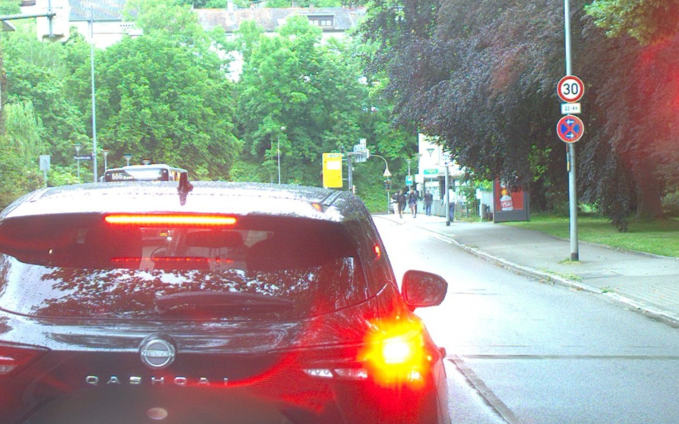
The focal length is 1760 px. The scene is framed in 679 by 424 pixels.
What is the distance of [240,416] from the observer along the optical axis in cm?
511

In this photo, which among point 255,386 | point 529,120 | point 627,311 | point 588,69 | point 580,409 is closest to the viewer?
point 255,386

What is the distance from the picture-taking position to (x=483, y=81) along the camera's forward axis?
179 ft

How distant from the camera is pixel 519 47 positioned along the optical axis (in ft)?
180

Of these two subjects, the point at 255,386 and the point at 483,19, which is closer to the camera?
the point at 255,386

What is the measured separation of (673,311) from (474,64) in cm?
3613

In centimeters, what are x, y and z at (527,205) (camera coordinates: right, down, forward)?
(794, -28, 7446)

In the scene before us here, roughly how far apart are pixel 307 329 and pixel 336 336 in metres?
0.11

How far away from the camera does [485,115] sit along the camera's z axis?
5545cm

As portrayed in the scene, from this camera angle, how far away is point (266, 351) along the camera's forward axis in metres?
5.15

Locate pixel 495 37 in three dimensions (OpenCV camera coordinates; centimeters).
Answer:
(495, -552, 5597)

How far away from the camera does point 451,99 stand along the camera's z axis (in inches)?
2607

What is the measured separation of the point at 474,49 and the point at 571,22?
15621mm

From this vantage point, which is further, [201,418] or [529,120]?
[529,120]

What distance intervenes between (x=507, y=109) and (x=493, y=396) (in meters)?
44.0

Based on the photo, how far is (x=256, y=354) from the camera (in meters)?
5.15

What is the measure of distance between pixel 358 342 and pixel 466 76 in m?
58.4

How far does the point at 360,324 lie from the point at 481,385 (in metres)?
9.85

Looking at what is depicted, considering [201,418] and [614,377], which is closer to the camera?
[201,418]

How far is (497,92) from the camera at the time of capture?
54.8 metres

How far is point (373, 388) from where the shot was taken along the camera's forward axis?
5110 millimetres

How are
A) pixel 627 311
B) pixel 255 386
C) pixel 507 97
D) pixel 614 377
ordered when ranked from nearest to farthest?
1. pixel 255 386
2. pixel 614 377
3. pixel 627 311
4. pixel 507 97

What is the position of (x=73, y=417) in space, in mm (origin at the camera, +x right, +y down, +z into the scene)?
(-788, 603, 5191)
